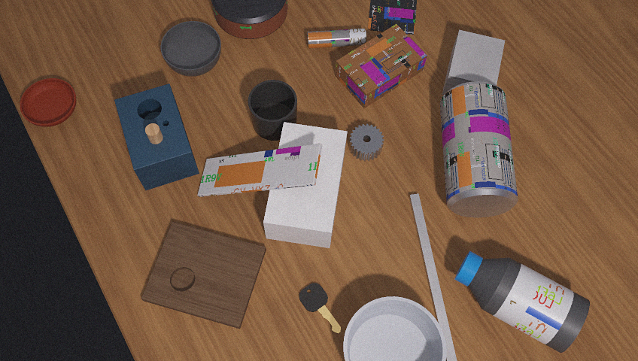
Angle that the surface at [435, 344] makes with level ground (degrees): 83
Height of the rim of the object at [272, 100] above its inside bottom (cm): 3.9
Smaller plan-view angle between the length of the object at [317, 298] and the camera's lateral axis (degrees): 54
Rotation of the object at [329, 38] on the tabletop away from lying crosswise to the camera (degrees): 5
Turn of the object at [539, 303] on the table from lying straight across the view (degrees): 30
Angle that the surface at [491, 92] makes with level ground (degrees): 19
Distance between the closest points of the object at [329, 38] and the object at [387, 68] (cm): 1.0
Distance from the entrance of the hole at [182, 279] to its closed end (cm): 0.7
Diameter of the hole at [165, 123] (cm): 0.6
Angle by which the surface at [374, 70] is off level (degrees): 0
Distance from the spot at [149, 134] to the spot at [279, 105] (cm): 15.1
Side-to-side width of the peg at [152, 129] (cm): 1.3
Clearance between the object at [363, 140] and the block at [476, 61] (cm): 9.0
